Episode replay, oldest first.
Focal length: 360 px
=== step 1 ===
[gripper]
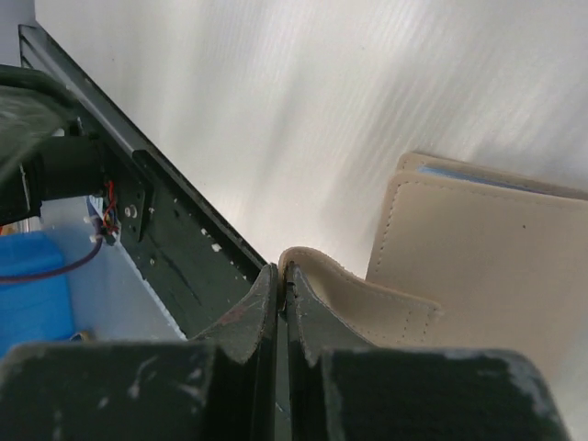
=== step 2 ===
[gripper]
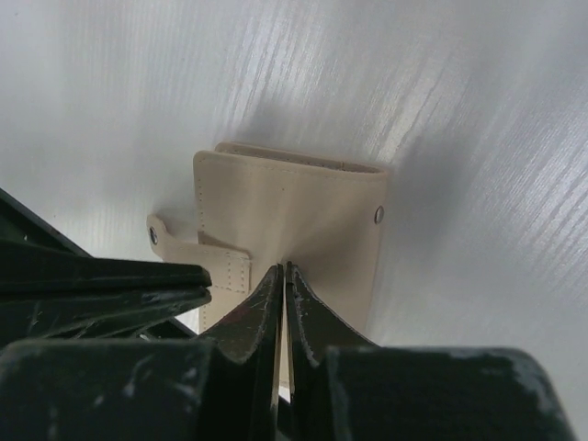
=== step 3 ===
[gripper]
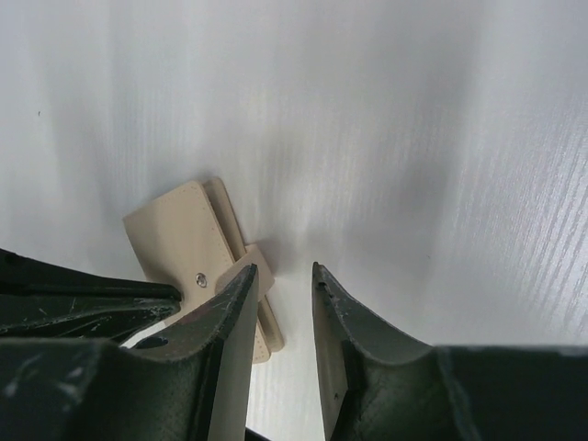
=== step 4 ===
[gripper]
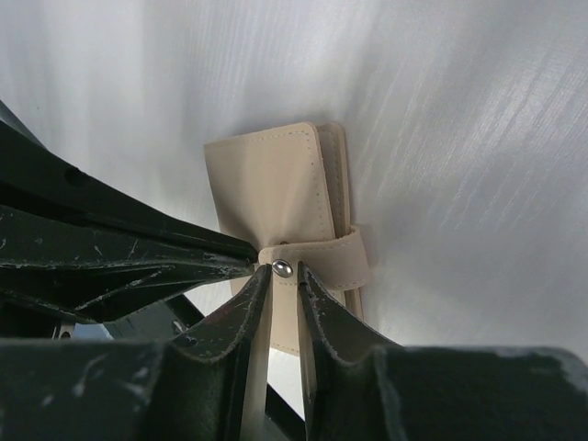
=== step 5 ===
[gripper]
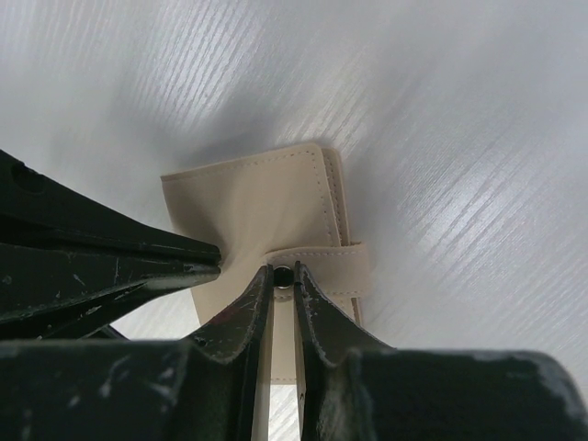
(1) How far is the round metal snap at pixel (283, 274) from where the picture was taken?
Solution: 13.0 cm
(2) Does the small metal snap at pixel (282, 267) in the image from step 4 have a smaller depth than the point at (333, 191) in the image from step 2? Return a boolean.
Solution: false
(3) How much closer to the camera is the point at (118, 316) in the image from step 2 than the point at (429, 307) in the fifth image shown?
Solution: 3.4 cm
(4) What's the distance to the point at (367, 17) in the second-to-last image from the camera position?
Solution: 12.3 cm
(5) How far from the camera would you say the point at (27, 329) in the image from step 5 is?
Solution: 10.8 cm
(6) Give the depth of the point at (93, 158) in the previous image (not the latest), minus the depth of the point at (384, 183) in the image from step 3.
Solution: 14.8 cm
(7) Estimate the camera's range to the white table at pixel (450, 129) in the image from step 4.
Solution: 11.5 cm
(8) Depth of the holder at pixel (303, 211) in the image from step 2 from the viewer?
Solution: 13.8 cm
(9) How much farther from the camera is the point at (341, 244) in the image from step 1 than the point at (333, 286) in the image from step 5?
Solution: 4.9 cm
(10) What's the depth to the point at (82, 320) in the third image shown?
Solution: 18.1 cm
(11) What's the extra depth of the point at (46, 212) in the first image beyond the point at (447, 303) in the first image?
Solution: 46.7 cm
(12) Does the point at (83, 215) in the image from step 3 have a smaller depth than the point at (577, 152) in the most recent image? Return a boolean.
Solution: false
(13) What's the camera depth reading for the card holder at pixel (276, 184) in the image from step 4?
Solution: 15.2 cm
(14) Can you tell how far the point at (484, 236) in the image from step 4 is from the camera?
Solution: 11.6 cm
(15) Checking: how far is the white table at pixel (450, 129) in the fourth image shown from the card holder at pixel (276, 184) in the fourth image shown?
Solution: 7.0 cm
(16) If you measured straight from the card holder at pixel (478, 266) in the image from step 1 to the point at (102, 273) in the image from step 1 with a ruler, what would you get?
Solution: 46.9 cm
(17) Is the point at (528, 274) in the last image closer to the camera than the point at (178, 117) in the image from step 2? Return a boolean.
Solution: true
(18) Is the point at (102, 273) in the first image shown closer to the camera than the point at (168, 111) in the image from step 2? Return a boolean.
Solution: false
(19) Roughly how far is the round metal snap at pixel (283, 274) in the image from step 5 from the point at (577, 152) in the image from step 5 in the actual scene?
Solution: 11.1 cm
